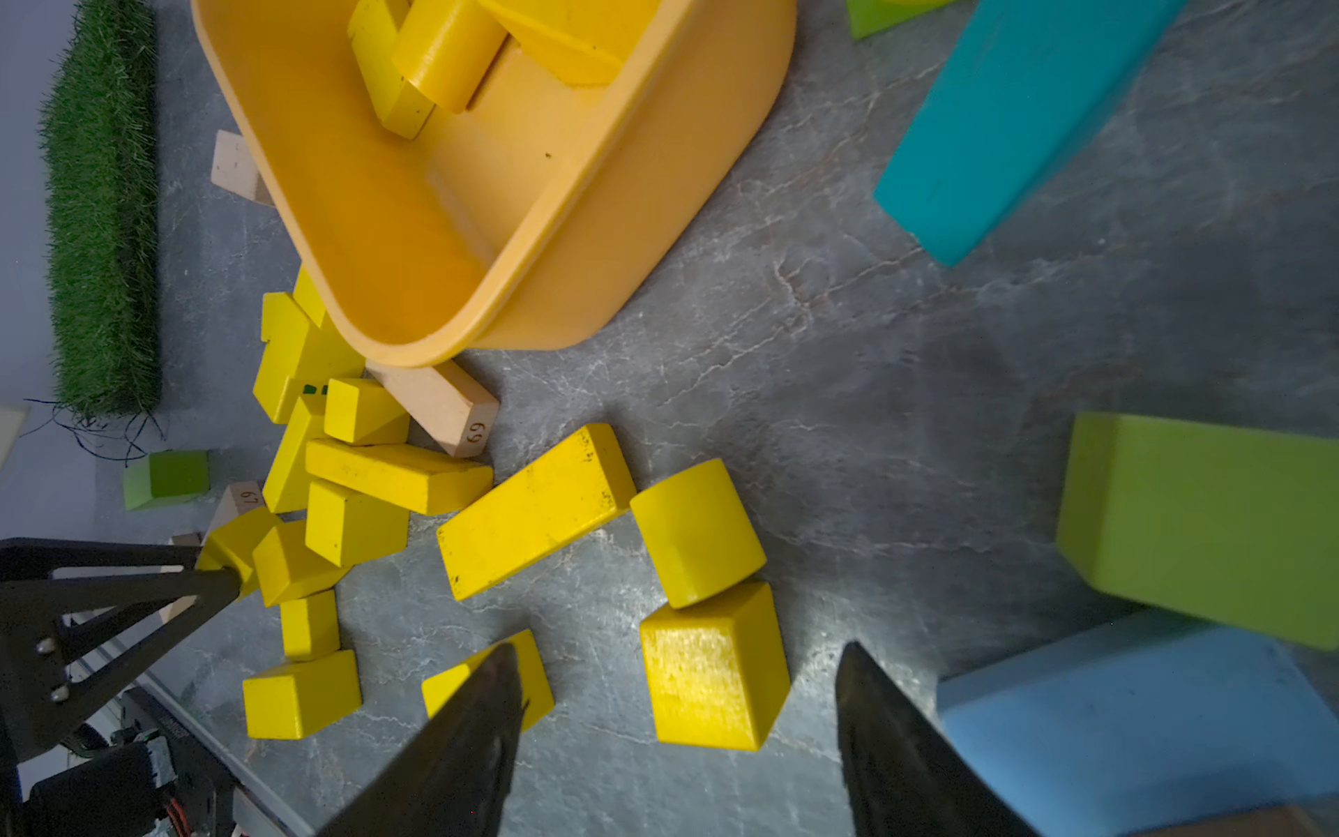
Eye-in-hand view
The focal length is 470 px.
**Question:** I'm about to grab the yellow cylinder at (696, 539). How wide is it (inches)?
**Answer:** 1.1 in.

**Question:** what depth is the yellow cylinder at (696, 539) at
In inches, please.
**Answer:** 4.9 in.

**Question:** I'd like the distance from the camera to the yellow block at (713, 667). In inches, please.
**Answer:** 4.7 in.

